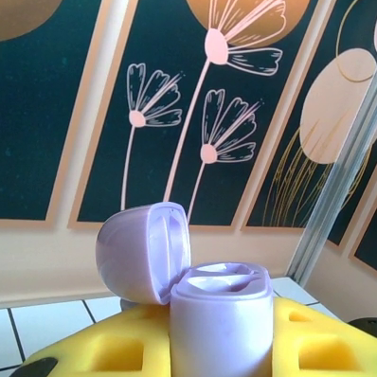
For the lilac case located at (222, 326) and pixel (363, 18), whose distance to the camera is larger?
Pixel (363, 18)
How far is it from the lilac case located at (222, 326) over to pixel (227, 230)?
677 millimeters
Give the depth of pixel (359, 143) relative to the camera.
817 millimeters
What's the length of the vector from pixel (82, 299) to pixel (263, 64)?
470 millimeters
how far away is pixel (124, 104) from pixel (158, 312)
462 millimeters
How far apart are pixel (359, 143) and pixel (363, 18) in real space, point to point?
264 millimeters
